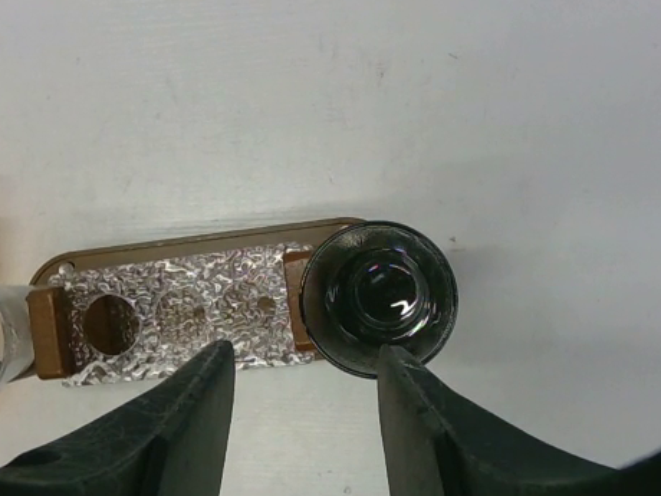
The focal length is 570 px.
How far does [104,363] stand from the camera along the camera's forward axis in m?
0.357

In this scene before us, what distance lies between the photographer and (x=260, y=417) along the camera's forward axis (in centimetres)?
43.7

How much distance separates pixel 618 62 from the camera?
414mm

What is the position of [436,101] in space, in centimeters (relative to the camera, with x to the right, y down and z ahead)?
(7.8, -10.8, 42.9)

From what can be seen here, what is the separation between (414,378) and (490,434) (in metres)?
0.029

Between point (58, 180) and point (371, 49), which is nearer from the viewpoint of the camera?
point (371, 49)

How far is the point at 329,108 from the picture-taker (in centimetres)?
43.9

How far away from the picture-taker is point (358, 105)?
43.7 centimetres

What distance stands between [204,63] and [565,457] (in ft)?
1.429

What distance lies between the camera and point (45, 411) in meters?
0.461

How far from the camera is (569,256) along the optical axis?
412 millimetres

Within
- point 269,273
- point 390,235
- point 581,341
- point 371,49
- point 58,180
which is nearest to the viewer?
point 390,235

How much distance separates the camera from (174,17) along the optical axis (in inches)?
18.05

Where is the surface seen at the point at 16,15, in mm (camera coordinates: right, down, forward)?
(-264, -196, 477)

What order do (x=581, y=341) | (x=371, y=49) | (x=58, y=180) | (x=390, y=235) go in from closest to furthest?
1. (x=390, y=235)
2. (x=581, y=341)
3. (x=371, y=49)
4. (x=58, y=180)

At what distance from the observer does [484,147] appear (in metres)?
0.423

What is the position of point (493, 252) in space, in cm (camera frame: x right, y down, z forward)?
(12.0, 0.4, 41.9)

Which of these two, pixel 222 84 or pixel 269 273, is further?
pixel 222 84

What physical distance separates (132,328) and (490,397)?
259mm

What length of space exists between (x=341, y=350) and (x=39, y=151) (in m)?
0.327

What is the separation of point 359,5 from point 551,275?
0.247m

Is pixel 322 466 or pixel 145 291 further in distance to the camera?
pixel 322 466

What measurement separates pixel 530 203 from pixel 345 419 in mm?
212
